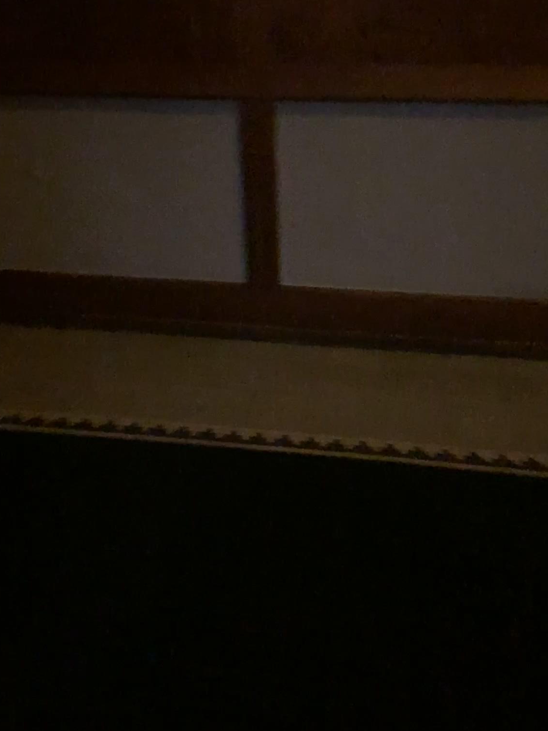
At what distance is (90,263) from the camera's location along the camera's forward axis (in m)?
2.85

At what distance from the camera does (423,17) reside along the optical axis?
7.10 ft

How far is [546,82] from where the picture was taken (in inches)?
86.1

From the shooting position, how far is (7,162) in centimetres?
269

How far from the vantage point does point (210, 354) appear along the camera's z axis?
2.78 meters

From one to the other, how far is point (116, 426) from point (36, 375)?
1.45ft

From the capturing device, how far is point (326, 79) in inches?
91.0

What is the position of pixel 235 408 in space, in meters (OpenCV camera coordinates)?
(-0.12, 0.14, 2.49)

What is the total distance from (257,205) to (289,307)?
40cm

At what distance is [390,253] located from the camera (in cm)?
261

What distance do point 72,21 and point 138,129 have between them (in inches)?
15.0

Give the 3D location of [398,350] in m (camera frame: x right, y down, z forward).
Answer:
(0.44, -0.05, 2.74)

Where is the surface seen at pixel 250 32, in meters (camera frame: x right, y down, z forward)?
(-0.07, -1.00, 2.27)

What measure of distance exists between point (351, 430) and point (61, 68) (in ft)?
4.83

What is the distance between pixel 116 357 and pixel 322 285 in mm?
779

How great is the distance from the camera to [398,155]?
242 cm

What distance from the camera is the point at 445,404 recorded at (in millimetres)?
2470
